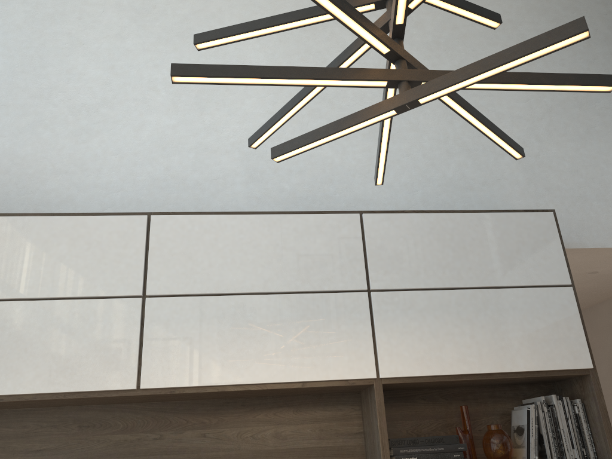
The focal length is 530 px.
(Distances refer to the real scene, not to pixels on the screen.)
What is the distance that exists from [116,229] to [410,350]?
4.68 ft

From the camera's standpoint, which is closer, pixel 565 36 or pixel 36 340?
pixel 565 36

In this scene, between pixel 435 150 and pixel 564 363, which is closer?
pixel 564 363

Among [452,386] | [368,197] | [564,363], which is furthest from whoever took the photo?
[368,197]

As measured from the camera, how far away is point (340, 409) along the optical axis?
2.52m

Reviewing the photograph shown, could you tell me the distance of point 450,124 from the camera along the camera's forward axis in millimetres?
3260

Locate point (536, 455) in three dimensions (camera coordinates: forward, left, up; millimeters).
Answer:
(2321, -1012, -991)

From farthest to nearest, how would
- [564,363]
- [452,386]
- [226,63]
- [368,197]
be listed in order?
1. [226,63]
2. [368,197]
3. [452,386]
4. [564,363]

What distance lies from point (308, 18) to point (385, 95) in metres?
0.24

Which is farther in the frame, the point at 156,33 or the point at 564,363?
the point at 156,33

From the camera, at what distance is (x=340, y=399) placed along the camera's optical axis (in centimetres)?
254

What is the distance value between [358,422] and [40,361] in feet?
4.67

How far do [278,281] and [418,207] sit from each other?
3.44 feet

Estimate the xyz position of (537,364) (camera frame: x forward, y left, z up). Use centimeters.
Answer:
(237, -103, -60)

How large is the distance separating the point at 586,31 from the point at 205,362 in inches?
73.2

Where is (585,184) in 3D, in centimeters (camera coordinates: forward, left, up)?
(319, -168, 27)

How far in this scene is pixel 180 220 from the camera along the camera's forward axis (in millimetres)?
2457

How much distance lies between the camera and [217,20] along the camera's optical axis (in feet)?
11.1

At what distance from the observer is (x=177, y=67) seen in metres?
0.93

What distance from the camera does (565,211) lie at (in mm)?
3099

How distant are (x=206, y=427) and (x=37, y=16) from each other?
265 cm

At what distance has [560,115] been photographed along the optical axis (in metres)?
3.38

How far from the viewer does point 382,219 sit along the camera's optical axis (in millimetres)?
2571
